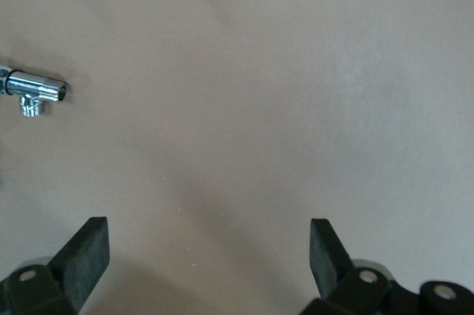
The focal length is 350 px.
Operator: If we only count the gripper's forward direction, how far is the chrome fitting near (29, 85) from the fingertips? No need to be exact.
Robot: about 14 cm
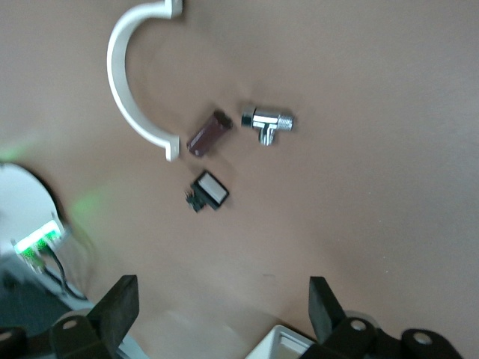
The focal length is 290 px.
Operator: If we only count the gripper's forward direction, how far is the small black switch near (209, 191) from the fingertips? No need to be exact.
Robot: about 23 cm
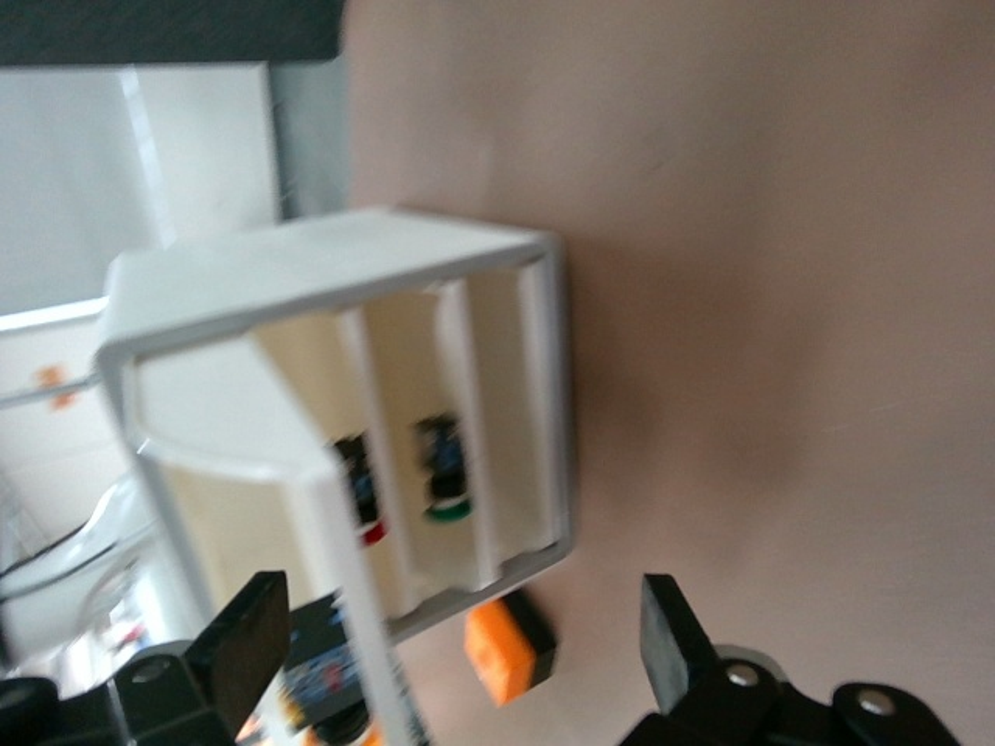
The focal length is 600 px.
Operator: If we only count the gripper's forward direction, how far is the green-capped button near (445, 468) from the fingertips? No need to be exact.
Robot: about 29 cm
